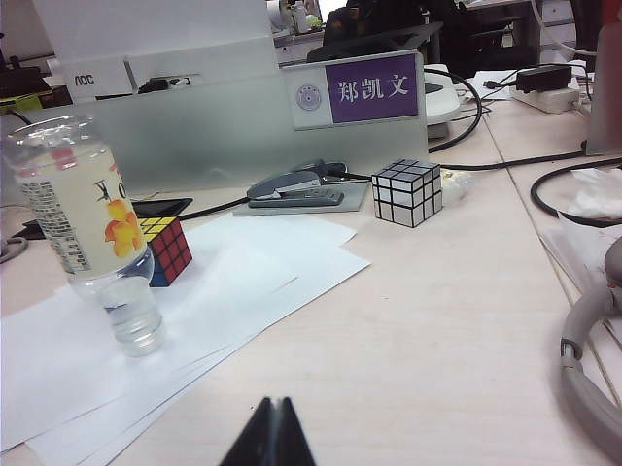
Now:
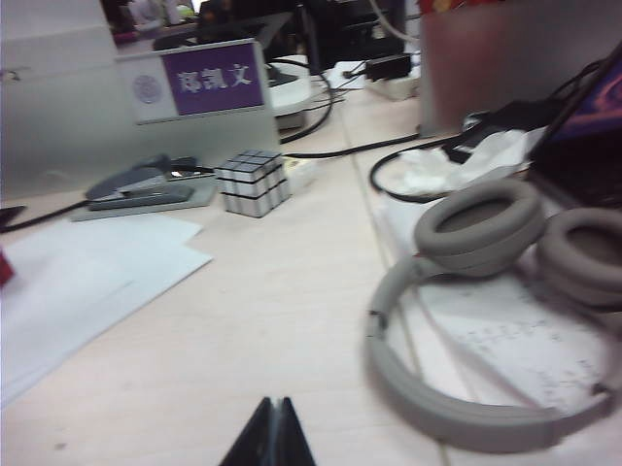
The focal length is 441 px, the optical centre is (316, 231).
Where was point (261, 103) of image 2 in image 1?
[417, 113]
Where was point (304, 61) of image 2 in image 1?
[446, 70]
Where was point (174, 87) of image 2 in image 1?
[333, 96]
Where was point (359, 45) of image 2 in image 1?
[487, 53]
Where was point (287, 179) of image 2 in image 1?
[441, 190]
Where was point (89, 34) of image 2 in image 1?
[257, 44]
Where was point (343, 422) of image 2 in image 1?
[538, 451]
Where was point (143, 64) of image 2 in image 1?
[307, 74]
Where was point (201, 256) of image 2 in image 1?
[360, 260]
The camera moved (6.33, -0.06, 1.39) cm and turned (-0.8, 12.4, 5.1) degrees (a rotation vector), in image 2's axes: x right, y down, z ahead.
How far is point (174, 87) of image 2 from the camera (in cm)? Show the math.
Same point in image 1: (333, 96)
Lens distortion: small
Without the rotation = (333, 96) rotated by (0.8, -12.4, -5.1) degrees = (224, 90)
Disparity in x = 224 − 174 = 50 px
Pixels from centre = 224 − 316 = -92 px
Depth = (focal length × move right − pixels from centre × move ahead) / disparity = (441 × 6.33 − (-92) × 1.39) / 50 = (2791.53 − (-127.88)) / 50 = 2919.41 / 50 = 58.4 cm
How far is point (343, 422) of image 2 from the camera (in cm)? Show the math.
Same point in image 1: (538, 451)
Lens distortion: small
Without the rotation = (538, 451) rotated by (0.8, -12.4, -5.1) degrees = (444, 411)
Disparity in x = 444 − 343 = 101 px
Pixels from centre = 444 − 316 = 128 px
Depth = (focal length × move right − pixels from centre × move ahead) / disparity = (441 × 6.33 − 128 × 1.39) / 101 = (2791.53 − 177.92) / 101 = 2613.61 / 101 = 25.9 cm
